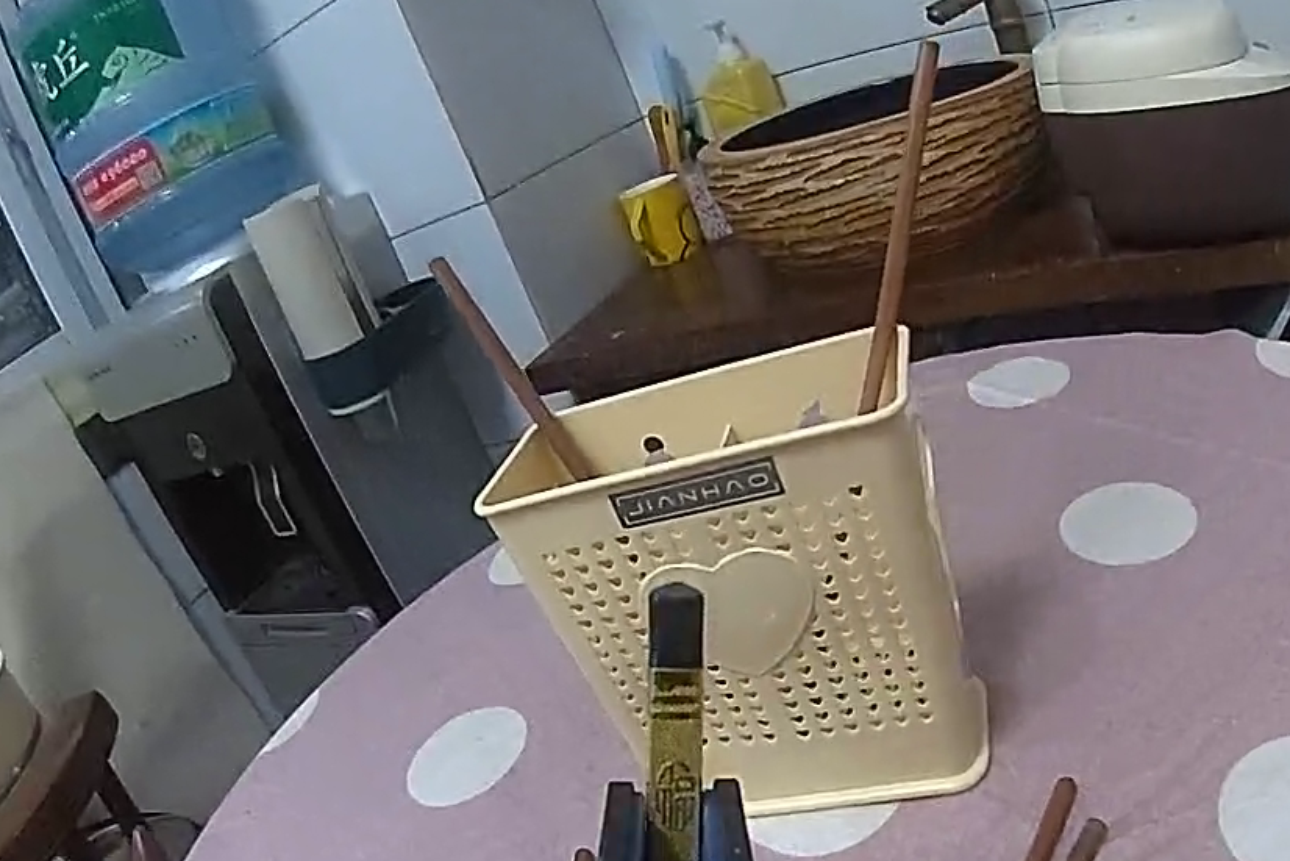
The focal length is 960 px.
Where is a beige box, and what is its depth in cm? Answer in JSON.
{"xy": [744, 483], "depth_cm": 27.6}
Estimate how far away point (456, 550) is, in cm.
117.4
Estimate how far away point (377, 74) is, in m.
0.939
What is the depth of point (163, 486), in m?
1.085
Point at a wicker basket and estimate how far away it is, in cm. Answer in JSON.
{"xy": [805, 186], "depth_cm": 81.9}
